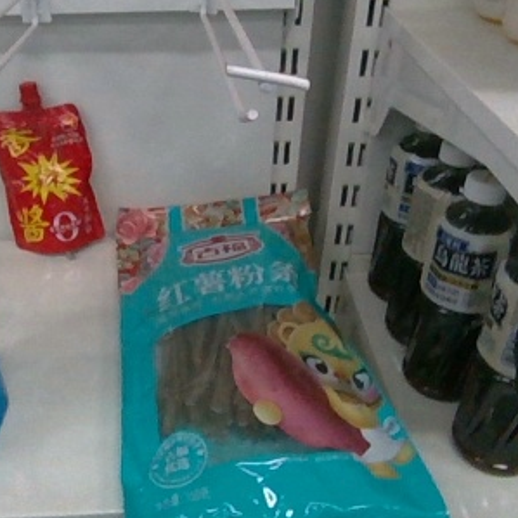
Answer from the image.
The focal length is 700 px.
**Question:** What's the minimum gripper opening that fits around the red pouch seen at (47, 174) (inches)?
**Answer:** 3.6 inches

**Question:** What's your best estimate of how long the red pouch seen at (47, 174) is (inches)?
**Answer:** 7.0 inches

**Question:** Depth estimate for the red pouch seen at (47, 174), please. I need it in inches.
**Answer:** 27.2 inches

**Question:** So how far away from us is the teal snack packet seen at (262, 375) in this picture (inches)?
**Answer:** 19.5 inches

